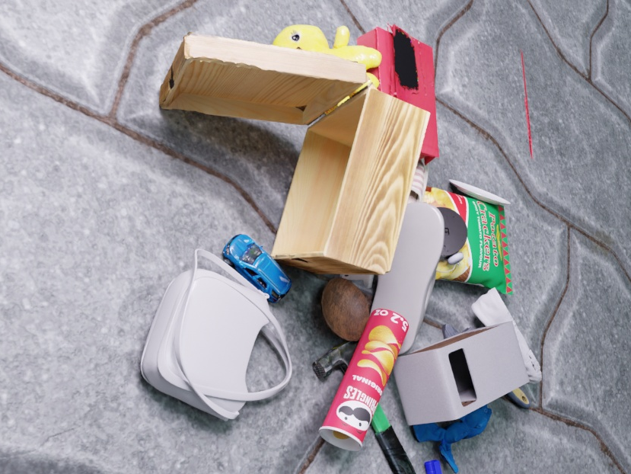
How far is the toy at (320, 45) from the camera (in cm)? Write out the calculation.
Edges: (288, 25), (358, 92)
Physical span ≈ 16.1 cm
Apparent span = √((358 − 288)² + (92 − 25)²) = 97 px
Focal length ≈ 700 px
Depth = focal length × physical span ÷ apparent span = 700 × 16.1 ÷ 97 = 116.2 cm
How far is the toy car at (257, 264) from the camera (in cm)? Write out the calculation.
Edges: (229, 240), (286, 294)
Physical span ≈ 11.9 cm
Apparent span = √((286 − 229)² + (294 − 240)²) = 79 px
Depth = focal length × physical span ÷ apparent span = 700 × 11.9 ÷ 79 = 105.4 cm
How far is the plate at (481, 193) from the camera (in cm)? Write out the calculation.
Edges: (449, 182), (509, 204)
Physical span ≈ 13.1 cm
Apparent span = √((509 − 449)² + (204 − 182)²) = 64 px
Depth = focal length × physical span ÷ apparent span = 700 × 13.1 ÷ 64 = 143.3 cm
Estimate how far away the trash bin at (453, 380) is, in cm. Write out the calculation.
Edges: (399, 397), (521, 352)
Physical span ≈ 22.9 cm
Apparent span = √((521 − 399)² + (397 − 352)²) = 130 px
Depth = focal length × physical span ÷ apparent span = 700 × 22.9 ÷ 130 = 123.3 cm
